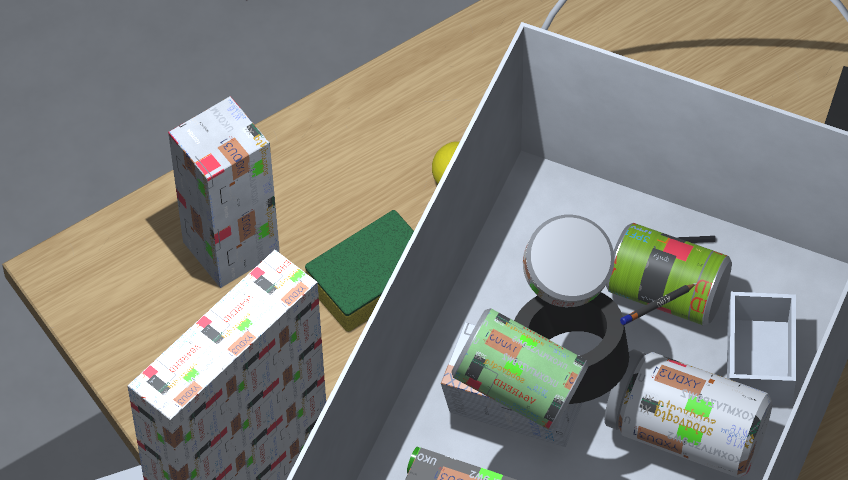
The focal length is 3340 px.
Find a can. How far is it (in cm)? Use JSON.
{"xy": [668, 270], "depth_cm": 331.1}
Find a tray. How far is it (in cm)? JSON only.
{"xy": [763, 343], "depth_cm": 334.2}
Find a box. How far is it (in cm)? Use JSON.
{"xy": [236, 384], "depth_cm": 301.8}
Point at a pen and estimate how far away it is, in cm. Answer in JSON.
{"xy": [656, 304], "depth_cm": 320.0}
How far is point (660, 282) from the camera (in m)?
3.31
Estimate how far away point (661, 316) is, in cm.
336.5
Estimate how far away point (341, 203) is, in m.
3.45
